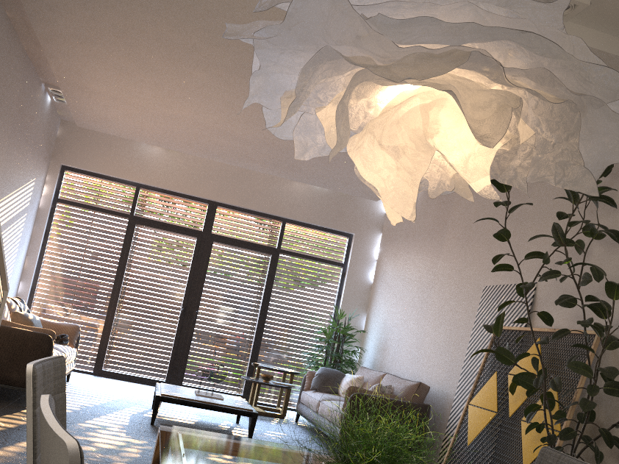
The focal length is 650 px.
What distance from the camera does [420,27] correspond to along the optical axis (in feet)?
4.31

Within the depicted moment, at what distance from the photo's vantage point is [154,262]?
9792 mm

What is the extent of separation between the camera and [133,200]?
976 cm

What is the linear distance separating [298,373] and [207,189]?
3098 millimetres

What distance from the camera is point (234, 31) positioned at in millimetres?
1522

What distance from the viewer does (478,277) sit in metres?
6.90

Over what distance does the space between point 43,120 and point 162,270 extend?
8.90 feet

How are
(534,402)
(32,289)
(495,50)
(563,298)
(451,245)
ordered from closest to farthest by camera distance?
(495,50)
(563,298)
(534,402)
(451,245)
(32,289)

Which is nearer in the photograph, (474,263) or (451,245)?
(474,263)

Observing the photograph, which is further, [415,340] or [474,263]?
[415,340]

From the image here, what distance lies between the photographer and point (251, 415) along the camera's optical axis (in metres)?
6.52

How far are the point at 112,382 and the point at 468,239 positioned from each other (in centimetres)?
520

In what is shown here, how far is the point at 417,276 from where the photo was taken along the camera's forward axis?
8590 millimetres

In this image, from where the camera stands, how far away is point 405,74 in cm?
128

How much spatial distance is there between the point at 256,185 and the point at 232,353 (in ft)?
8.57

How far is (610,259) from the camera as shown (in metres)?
4.92

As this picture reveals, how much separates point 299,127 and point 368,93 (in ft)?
1.03

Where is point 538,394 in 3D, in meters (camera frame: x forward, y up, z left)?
(5.06, -1.27, -1.79)

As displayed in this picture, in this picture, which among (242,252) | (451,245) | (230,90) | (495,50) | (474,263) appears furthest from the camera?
(242,252)

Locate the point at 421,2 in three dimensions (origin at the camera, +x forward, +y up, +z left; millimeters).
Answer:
(1453, 500, -245)

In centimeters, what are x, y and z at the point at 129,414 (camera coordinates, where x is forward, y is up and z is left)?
(664, -189, 186)

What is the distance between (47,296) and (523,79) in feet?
29.6

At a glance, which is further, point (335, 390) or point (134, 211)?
point (134, 211)
